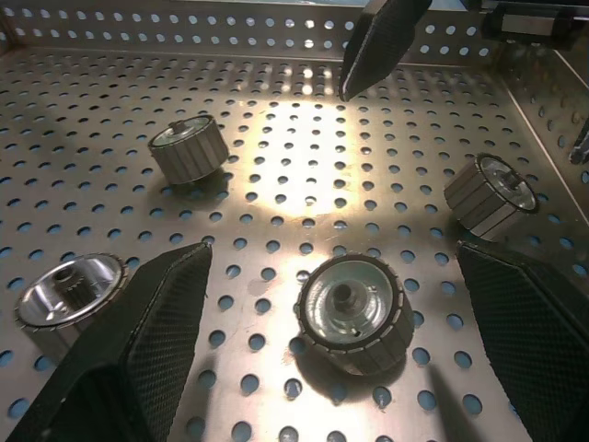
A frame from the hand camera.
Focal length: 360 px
For my lab report, what is the width of the metal roller at (490, 197), in cm? Answer in JSON.
Answer: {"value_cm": 3.5}
Distance of the metal roller at (490, 197) from the lens, in cm? Answer in JSON.
Answer: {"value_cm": 14.9}
